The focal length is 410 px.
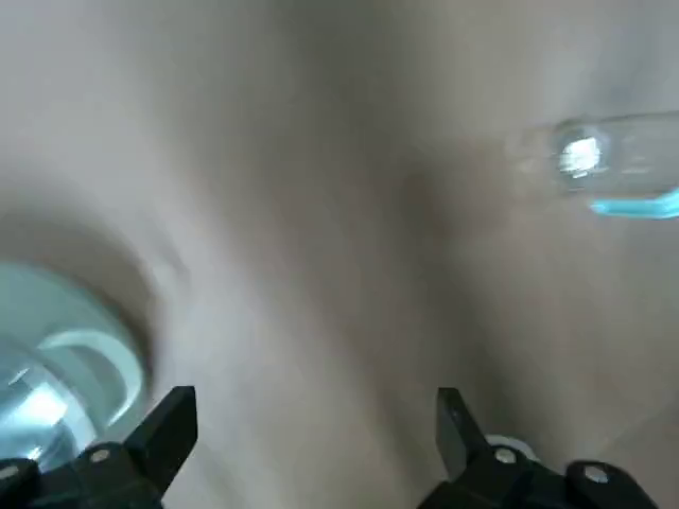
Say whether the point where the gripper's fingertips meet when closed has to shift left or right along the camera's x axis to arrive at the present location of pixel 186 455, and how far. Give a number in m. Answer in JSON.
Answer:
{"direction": "left", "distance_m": 0.041}

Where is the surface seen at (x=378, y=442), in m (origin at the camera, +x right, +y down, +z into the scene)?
(0.043, 0.212, 0.477)

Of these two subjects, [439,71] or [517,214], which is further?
[517,214]

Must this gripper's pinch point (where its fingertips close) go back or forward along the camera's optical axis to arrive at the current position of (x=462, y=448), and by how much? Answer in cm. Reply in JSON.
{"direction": "back", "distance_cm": 4.7}

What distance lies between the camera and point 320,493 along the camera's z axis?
470 millimetres

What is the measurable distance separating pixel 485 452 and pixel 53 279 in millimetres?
393

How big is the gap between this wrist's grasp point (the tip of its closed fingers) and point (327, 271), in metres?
0.271

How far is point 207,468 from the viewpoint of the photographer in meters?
0.431

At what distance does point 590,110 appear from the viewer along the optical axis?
465 mm

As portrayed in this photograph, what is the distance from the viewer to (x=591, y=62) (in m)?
0.454

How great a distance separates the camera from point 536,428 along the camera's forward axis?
0.533 meters

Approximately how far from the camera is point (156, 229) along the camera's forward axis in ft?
1.238

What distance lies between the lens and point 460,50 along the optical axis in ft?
1.366

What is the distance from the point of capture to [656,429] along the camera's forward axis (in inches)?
23.23

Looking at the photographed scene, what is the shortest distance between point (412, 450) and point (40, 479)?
458mm

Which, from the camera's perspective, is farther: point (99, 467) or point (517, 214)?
point (517, 214)

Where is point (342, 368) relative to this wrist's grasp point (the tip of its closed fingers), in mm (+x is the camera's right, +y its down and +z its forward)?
(9, 67, 292)

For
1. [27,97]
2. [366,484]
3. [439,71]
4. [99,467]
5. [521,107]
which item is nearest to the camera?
[99,467]

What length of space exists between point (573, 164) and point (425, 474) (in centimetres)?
40.7

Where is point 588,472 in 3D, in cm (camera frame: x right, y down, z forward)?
(5.4, 4.7, 9.0)

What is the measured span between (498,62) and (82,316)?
46.9 cm

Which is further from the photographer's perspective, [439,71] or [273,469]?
[273,469]

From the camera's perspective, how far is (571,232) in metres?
0.491

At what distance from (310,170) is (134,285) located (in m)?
0.198

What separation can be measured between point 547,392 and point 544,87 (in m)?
0.372

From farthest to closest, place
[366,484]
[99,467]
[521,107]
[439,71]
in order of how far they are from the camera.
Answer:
[366,484], [521,107], [439,71], [99,467]

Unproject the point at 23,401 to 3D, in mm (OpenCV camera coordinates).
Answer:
(-273, 122, 351)
